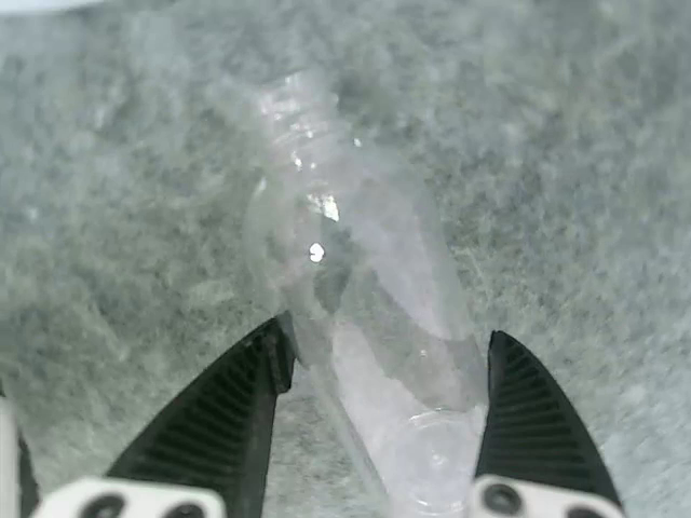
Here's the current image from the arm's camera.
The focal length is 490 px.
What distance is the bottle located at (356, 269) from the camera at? The camera sees the bottle located at (356, 269) at a depth of 13.4 centimetres.
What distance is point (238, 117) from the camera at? The camera sees point (238, 117) at a depth of 11.6 centimetres.
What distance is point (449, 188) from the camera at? The camera sees point (449, 188) at a depth of 13.1 centimetres.
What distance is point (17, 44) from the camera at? The camera sees point (17, 44) at a depth of 10.5 centimetres.
